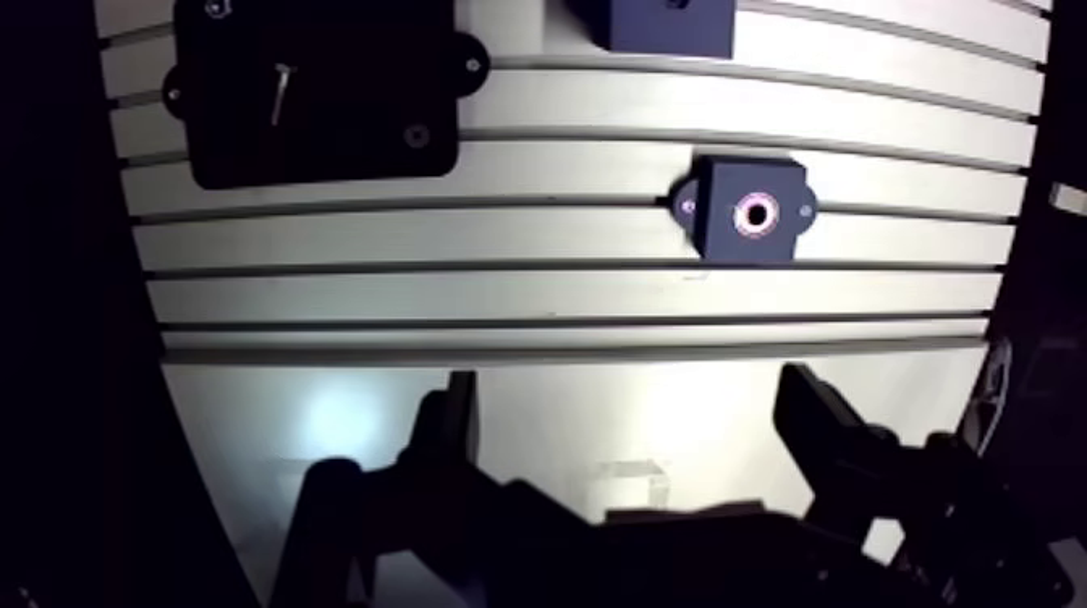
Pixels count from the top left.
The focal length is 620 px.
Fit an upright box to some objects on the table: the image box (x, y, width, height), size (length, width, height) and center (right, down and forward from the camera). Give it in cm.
- dark blue block: [671, 157, 147, 107]; [11.5, 7.6, 2.6]; [15.1, -7.2, 43.9] cm

